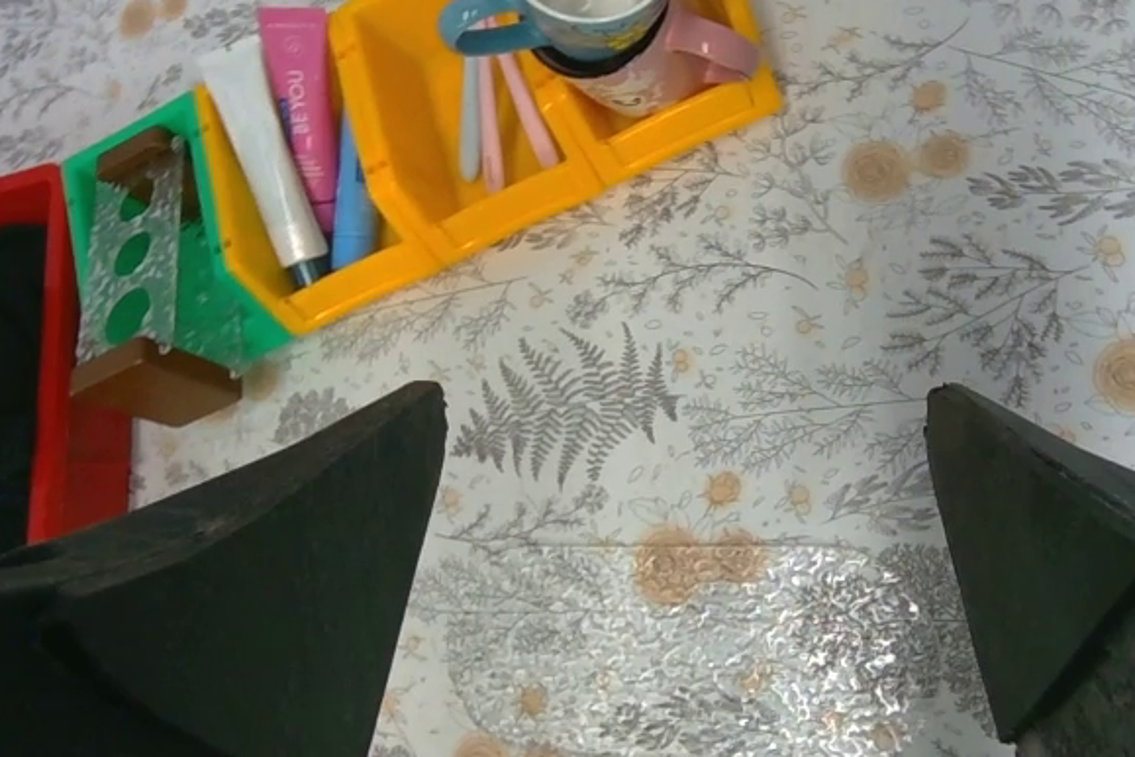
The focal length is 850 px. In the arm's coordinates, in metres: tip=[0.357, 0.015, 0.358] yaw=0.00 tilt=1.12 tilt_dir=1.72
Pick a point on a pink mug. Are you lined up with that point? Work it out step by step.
Pink mug: pixel (626, 85)
Where the gripper would land if it went straight down: (872, 459)
Error right in the picture ≈ -0.114 m
Error up in the picture ≈ 0.200 m
Picture right, in the arm's axes = (cos(yaw), sin(yaw)) = (cos(0.00), sin(0.00)) = (1.000, 0.000)
Picture up, in the arm's axes = (-sin(yaw), cos(yaw)) = (0.000, 1.000)
Move = error right × picture right + error up × picture up = -0.114 × (1.000, 0.000) + 0.200 × (0.000, 1.000) = (-0.114, 0.200) m
Goal = tip + move = (0.357, 0.015) + (-0.114, 0.200) = (0.243, 0.215) m
Distance to move = √((-0.114)² + 0.200²) = 0.230 m
Lined up (within 0.02 m)? 0.230 ≥ 0.02, so no
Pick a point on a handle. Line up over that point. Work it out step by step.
Handle: pixel (481, 2)
Where the gripper would land if it went straight down: (872, 459)
Error right in the picture ≈ -0.150 m
Error up in the picture ≈ 0.203 m
Picture right, in the arm's axes = (cos(yaw), sin(yaw)) = (cos(0.00), sin(0.00)) = (1.000, 0.000)
Picture up, in the arm's axes = (-sin(yaw), cos(yaw)) = (0.000, 1.000)
Move = error right × picture right + error up × picture up = -0.150 × (1.000, 0.000) + 0.203 × (0.000, 1.000) = (-0.150, 0.203) m
Goal = tip + move = (0.357, 0.015) + (-0.150, 0.203) = (0.207, 0.218) m
Distance to move = √((-0.150)² + 0.203²) = 0.252 m
Lined up before moving (within 0.02 m)? 0.252 ≥ 0.02, so no
